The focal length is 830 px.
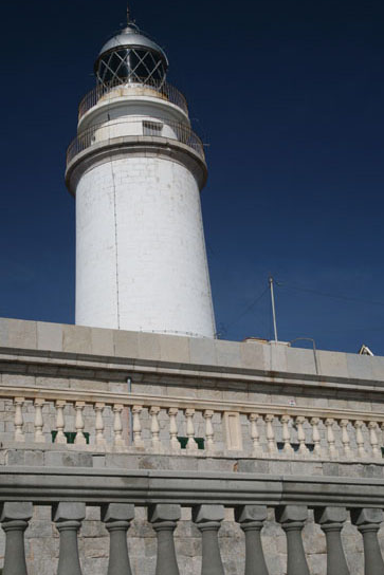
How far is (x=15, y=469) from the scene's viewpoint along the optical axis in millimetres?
4799

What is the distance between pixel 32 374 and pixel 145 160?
12441 millimetres

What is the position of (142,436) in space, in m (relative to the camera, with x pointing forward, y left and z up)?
(11.92, 0.72, -2.16)

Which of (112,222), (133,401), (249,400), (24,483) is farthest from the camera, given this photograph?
(112,222)

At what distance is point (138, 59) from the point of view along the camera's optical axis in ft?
86.4

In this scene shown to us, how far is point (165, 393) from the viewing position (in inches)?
517

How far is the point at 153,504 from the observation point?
202 inches

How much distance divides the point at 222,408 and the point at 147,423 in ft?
4.50

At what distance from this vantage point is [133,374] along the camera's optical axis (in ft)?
42.6

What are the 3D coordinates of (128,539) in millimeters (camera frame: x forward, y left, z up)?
(9021, 700, -2785)

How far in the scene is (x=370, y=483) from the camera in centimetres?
576

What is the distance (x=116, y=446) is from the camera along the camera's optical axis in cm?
1070

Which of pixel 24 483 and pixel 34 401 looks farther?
pixel 34 401

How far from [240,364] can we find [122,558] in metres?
8.75

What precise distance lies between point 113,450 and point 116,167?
1434 centimetres

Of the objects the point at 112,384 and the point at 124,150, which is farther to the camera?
the point at 124,150

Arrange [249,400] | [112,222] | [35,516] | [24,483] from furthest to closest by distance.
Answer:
1. [112,222]
2. [249,400]
3. [35,516]
4. [24,483]

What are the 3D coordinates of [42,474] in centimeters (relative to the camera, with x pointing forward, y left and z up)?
(484, 88, -110)

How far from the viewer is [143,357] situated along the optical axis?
12970 mm

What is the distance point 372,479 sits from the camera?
5.87m

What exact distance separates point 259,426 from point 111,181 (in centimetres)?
1281

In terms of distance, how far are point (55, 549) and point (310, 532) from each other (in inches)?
129
